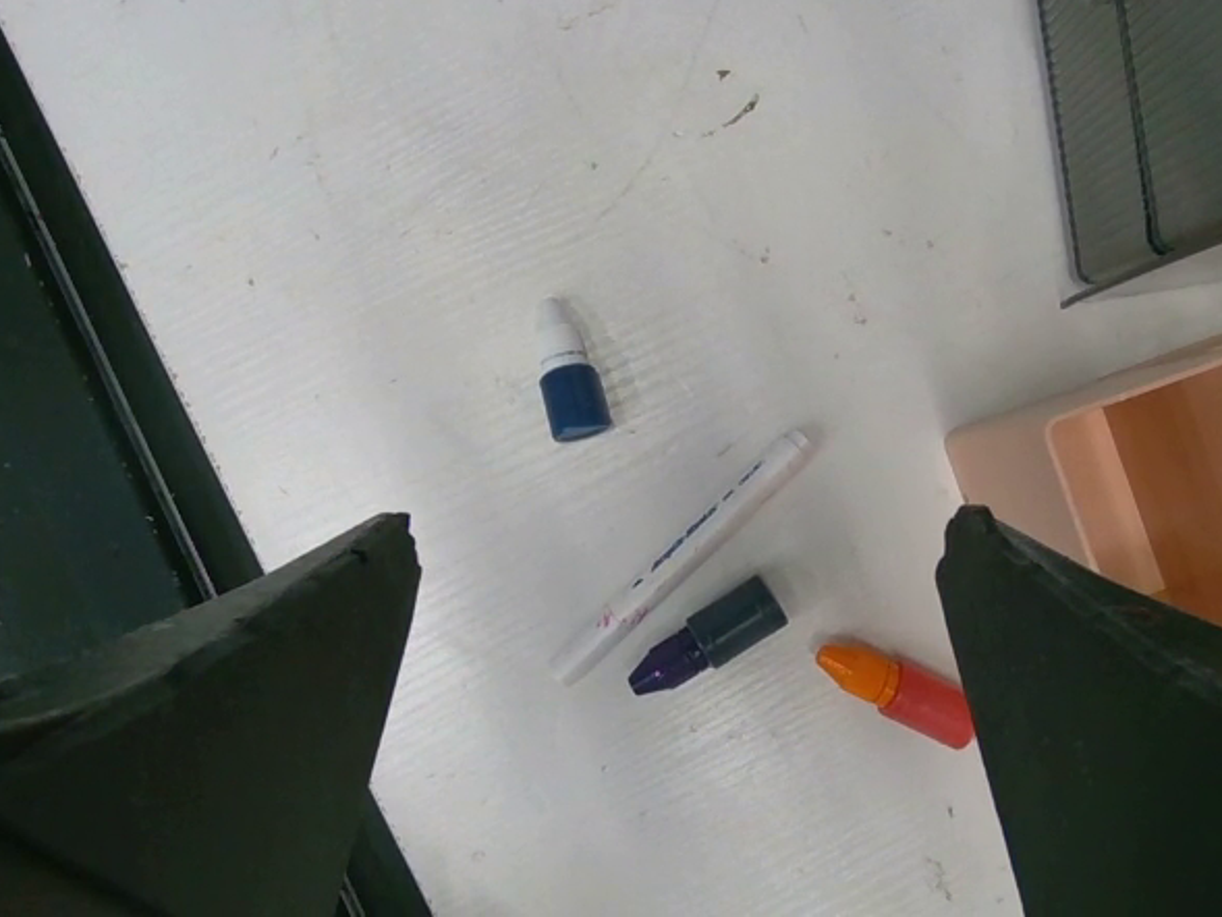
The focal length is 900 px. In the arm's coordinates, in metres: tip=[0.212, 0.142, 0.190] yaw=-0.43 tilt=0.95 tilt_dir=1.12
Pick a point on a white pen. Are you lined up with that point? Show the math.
White pen: pixel (712, 528)
Going straight down, the gripper lands at: (668, 510)
Error right in the image ~ 0.015 m
Error up in the image ~ -0.005 m
Image right, in the arm's axes = (cos(yaw), sin(yaw)) = (cos(-0.43), sin(-0.43)) = (0.909, -0.417)
Image up, in the arm's axes = (-sin(yaw), cos(yaw)) = (0.417, 0.909)
Move = error right * image right + error up * image up = 0.015 * (0.909, -0.417) + (-0.005) * (0.417, 0.909) = (0.012, -0.011) m
Target = tip + move = (0.212, 0.142) + (0.012, -0.011) = (0.224, 0.131) m
Distance to move = sqrt(0.012**2 + (-0.011)**2) = 0.016 m
Lined up (within 0.02 m)? 0.016 < 0.02, so yes
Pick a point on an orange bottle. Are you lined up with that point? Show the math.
Orange bottle: pixel (920, 700)
Going straight down, the gripper lands at: (668, 510)
Error right in the image ~ 0.087 m
Error up in the image ~ -0.065 m
Image right, in the arm's axes = (cos(yaw), sin(yaw)) = (cos(-0.43), sin(-0.43)) = (0.909, -0.417)
Image up, in the arm's axes = (-sin(yaw), cos(yaw)) = (0.417, 0.909)
Move = error right * image right + error up * image up = 0.087 * (0.909, -0.417) + (-0.065) * (0.417, 0.909) = (0.052, -0.095) m
Target = tip + move = (0.212, 0.142) + (0.052, -0.095) = (0.264, 0.047) m
Distance to move = sqrt(0.052**2 + (-0.095)**2) = 0.108 m
Lined up (within 0.02 m)? 0.108 >= 0.02, so no
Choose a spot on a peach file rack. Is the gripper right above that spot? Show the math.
Peach file rack: pixel (1152, 469)
Going straight down, the gripper lands at: (668, 510)
Error right in the image ~ 0.171 m
Error up in the image ~ 0.015 m
Image right, in the arm's axes = (cos(yaw), sin(yaw)) = (cos(-0.43), sin(-0.43)) = (0.909, -0.417)
Image up, in the arm's axes = (-sin(yaw), cos(yaw)) = (0.417, 0.909)
Move = error right * image right + error up * image up = 0.171 * (0.909, -0.417) + 0.015 * (0.417, 0.909) = (0.162, -0.058) m
Target = tip + move = (0.212, 0.142) + (0.162, -0.058) = (0.374, 0.084) m
Distance to move = sqrt(0.162**2 + (-0.058)**2) = 0.172 m
Lined up (within 0.02 m)? 0.172 >= 0.02, so no
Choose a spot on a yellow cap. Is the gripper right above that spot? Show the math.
Yellow cap: pixel (864, 673)
Going straight down, the gripper lands at: (668, 510)
Error right in the image ~ 0.067 m
Error up in the image ~ -0.056 m
Image right, in the arm's axes = (cos(yaw), sin(yaw)) = (cos(-0.43), sin(-0.43)) = (0.909, -0.417)
Image up, in the arm's axes = (-sin(yaw), cos(yaw)) = (0.417, 0.909)
Move = error right * image right + error up * image up = 0.067 * (0.909, -0.417) + (-0.056) * (0.417, 0.909) = (0.038, -0.079) m
Target = tip + move = (0.212, 0.142) + (0.038, -0.079) = (0.250, 0.063) m
Distance to move = sqrt(0.038**2 + (-0.079)**2) = 0.088 m
Lined up (within 0.02 m)? 0.088 >= 0.02, so no
